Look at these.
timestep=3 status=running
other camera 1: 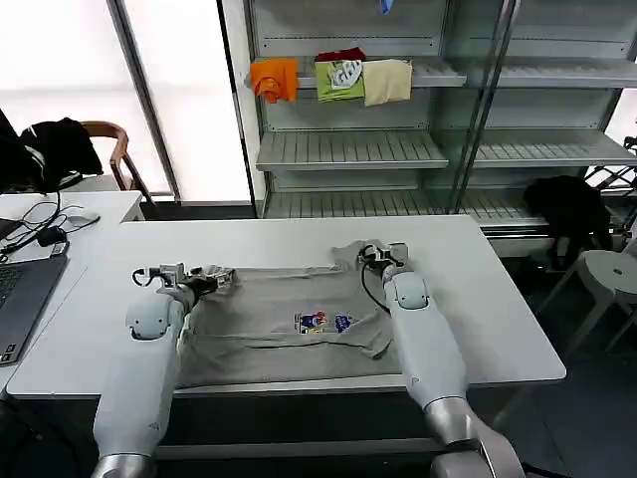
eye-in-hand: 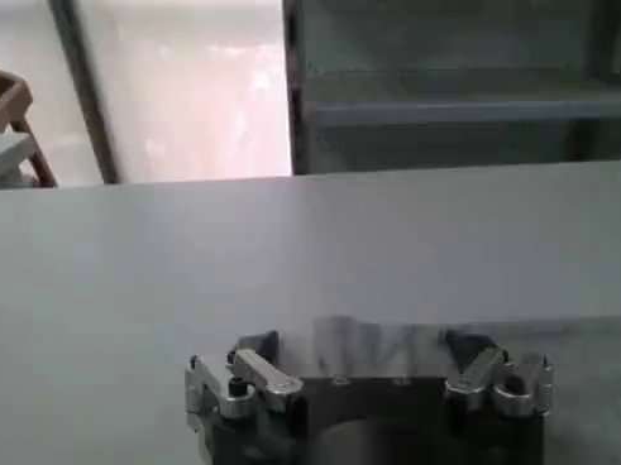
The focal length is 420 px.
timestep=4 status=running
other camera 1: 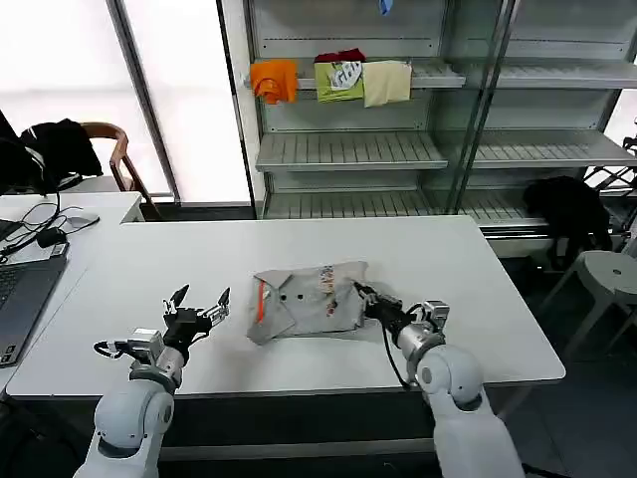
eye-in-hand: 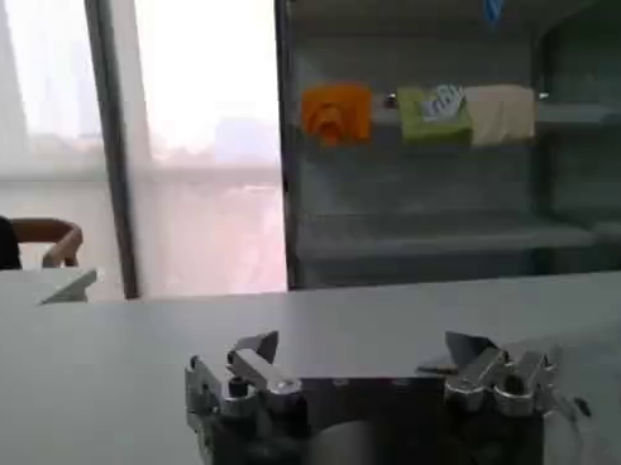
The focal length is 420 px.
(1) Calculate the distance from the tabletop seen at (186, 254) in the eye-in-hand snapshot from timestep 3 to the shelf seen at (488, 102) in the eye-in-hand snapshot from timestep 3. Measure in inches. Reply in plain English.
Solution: Just about 34.3 inches.
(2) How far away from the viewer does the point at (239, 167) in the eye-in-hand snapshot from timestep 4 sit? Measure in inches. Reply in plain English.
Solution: Roughly 66.4 inches.
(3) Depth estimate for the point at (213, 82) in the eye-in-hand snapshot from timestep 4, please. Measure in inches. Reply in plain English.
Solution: Estimated at 64.4 inches.
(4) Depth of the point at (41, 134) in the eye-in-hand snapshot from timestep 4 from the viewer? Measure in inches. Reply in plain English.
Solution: Somewhere near 67.4 inches.
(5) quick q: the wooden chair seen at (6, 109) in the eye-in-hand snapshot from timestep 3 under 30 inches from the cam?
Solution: no
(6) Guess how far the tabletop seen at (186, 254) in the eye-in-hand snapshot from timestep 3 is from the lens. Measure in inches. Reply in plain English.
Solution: That's 12.1 inches.
